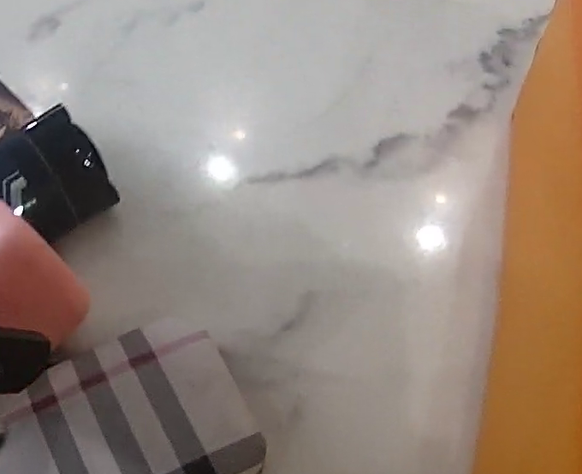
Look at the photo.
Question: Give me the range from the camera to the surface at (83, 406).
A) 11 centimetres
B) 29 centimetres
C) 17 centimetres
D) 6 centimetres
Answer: C

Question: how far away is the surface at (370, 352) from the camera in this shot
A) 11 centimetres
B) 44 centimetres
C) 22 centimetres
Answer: C

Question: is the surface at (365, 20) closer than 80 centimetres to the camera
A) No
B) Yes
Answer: B

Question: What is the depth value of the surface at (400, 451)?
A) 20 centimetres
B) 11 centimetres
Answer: A

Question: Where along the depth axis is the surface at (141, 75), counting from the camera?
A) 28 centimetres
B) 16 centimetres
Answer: A

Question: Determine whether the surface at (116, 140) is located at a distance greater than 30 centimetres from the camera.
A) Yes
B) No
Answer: B

